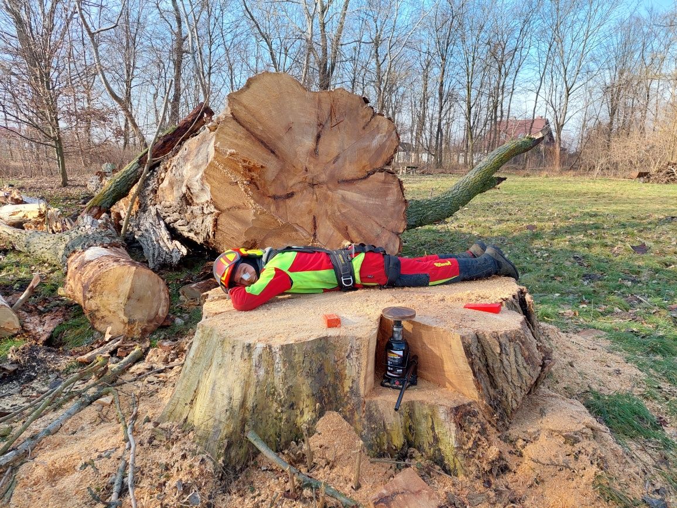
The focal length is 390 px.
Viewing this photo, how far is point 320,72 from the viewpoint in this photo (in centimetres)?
1104

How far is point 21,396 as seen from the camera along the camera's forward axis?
2604mm

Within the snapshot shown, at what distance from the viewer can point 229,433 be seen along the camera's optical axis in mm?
1758

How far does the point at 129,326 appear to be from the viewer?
10.8 ft

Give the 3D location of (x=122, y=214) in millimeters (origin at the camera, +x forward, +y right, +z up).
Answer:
(5820, -3218, 592)

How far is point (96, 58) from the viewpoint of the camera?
4.93m

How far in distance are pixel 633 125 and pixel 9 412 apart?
1122 inches

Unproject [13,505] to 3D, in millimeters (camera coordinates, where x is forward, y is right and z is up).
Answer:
(1568, -1303, -1009)

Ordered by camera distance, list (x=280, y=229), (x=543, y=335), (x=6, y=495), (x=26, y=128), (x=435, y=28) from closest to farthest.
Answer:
1. (x=6, y=495)
2. (x=543, y=335)
3. (x=280, y=229)
4. (x=26, y=128)
5. (x=435, y=28)

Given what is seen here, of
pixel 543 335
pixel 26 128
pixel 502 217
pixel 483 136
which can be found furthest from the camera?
pixel 483 136

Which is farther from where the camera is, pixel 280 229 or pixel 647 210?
pixel 647 210

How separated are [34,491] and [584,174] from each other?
2533cm

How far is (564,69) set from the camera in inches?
1011

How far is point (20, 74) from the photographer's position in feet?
29.8

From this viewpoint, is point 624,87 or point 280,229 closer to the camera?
point 280,229

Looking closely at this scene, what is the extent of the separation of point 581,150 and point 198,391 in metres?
28.6

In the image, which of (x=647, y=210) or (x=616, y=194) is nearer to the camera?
(x=647, y=210)

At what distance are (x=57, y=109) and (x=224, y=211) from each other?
885 centimetres

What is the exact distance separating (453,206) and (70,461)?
5.43 meters

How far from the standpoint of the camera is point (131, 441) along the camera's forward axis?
1.80 metres

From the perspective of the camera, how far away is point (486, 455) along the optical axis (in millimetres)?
1754

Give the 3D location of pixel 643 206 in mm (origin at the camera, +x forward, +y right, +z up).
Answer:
(8516, 6631, 1032)

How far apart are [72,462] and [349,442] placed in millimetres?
1260
